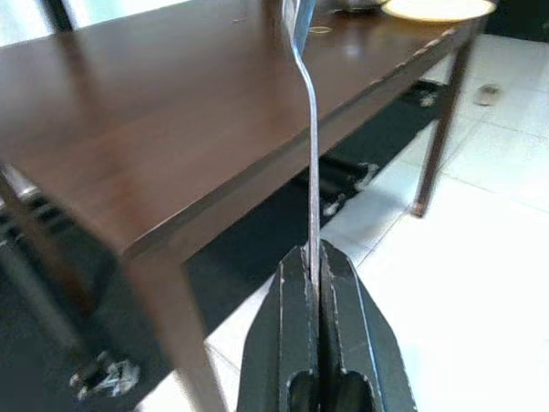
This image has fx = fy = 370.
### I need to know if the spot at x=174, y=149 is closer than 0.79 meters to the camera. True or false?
True

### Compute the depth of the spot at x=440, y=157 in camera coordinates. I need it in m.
Roughly 1.122 meters.

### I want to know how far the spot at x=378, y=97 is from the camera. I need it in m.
The camera is 0.532 meters from the spot at x=378, y=97.

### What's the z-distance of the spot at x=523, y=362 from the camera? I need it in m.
About 0.858 meters from the camera.

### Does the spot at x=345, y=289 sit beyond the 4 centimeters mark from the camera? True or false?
True

